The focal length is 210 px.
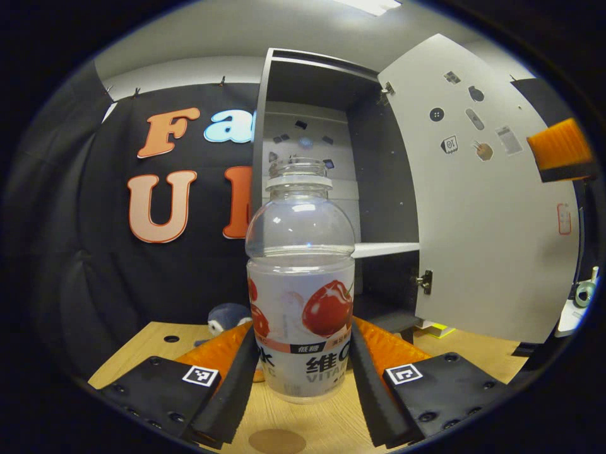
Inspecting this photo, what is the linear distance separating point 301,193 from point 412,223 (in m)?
0.437

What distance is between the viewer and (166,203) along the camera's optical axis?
65.4 centimetres

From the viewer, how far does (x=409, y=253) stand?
43.3 cm

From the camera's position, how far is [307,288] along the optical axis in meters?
0.087

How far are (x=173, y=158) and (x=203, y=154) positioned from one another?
13.8cm

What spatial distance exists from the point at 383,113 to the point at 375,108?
0.059 metres

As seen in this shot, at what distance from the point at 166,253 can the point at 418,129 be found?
36.09 inches

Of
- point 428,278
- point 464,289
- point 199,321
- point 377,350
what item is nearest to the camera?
point 377,350

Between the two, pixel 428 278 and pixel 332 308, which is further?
pixel 428 278

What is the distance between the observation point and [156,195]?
64.5 centimetres

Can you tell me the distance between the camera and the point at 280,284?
0.089 meters

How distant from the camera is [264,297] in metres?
0.093

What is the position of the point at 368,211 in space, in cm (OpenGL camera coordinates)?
(21.4, 5.8, -63.5)

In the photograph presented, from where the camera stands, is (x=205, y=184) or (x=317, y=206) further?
(x=205, y=184)

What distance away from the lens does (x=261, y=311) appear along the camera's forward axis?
9.5cm

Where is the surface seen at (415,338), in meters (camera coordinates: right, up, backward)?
(0.335, -0.372, -0.443)

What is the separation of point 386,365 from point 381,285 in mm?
519

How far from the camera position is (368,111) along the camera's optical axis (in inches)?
22.72

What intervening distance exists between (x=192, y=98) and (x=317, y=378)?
48.78 inches

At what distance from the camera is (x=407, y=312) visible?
0.409 m

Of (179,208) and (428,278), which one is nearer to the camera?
(428,278)

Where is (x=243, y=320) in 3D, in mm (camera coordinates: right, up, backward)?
(-117, -210, -351)

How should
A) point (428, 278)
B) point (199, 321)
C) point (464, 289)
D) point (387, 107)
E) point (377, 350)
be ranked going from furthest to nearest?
1. point (199, 321)
2. point (387, 107)
3. point (428, 278)
4. point (464, 289)
5. point (377, 350)
